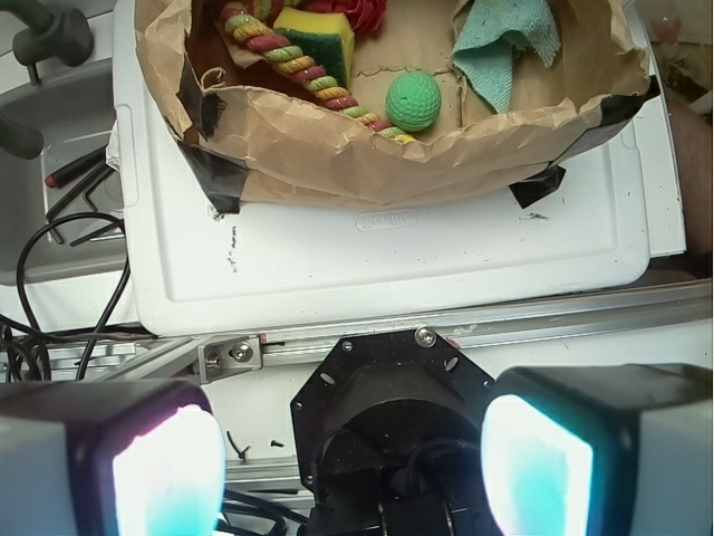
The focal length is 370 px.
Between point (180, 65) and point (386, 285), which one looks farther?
point (386, 285)

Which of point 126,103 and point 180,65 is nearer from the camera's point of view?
point 180,65

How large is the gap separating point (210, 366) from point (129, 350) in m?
0.09

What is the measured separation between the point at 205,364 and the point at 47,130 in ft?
1.12

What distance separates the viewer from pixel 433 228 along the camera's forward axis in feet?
0.91

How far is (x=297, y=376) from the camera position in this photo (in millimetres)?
308

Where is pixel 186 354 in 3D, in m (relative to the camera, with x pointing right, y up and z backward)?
(-0.112, -0.060, -0.269)

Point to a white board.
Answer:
(391, 252)

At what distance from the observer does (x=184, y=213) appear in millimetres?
292

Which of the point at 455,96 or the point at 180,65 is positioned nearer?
the point at 180,65

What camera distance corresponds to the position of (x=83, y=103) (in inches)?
14.27

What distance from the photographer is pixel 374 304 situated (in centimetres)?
28.1

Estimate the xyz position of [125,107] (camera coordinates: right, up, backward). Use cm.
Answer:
(-18.0, 13.9, -29.7)

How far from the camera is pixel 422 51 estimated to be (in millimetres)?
283

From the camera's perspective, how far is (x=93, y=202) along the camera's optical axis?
39.4cm

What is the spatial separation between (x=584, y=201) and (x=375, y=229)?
16.0cm

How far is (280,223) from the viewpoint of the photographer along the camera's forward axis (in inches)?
11.24

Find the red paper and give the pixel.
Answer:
(365, 10)

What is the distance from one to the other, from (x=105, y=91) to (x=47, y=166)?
12.4 centimetres
